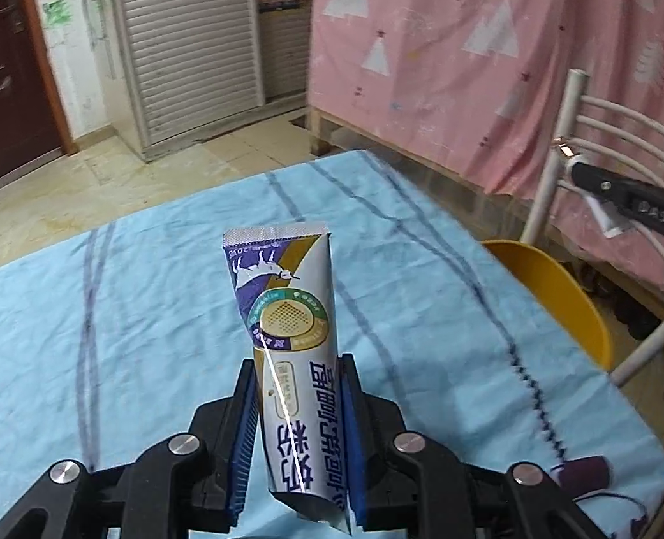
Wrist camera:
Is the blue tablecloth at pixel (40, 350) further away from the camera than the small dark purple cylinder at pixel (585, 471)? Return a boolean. True
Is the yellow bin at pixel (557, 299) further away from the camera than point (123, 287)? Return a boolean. True
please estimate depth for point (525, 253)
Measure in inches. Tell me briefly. In this image, the depth of point (525, 253) is roughly 18.3 inches.
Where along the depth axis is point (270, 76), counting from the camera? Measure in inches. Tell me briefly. The camera is separated from point (270, 76) by 82.8 inches.
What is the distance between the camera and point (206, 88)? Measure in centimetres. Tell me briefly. The distance from the camera to point (206, 88) is 183.7 centimetres.
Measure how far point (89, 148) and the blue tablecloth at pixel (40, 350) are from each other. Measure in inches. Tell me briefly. Measured point to point, point (89, 148) and the blue tablecloth at pixel (40, 350) are 92.8 inches apart.
